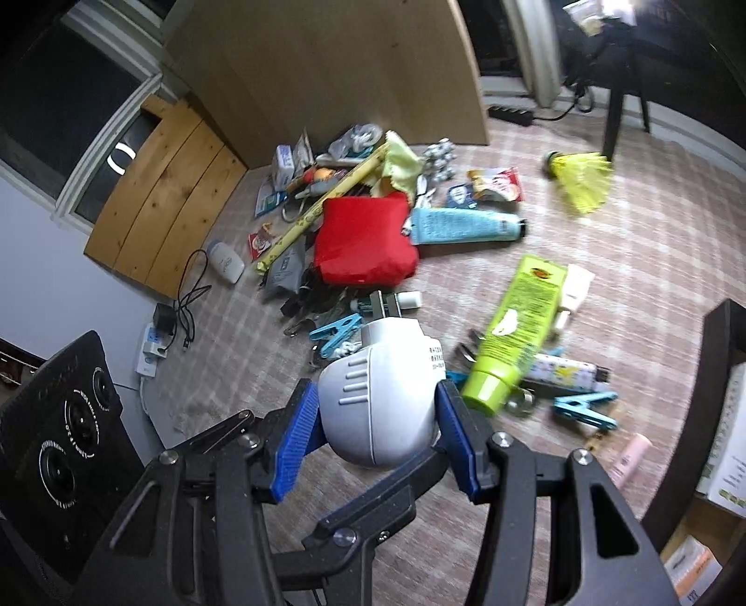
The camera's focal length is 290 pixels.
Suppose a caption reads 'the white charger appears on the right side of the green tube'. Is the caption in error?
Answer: Yes
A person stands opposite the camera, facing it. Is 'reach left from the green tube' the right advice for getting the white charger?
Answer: No
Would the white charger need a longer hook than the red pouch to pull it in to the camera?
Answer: No
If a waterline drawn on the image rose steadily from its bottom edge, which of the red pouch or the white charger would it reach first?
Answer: The white charger
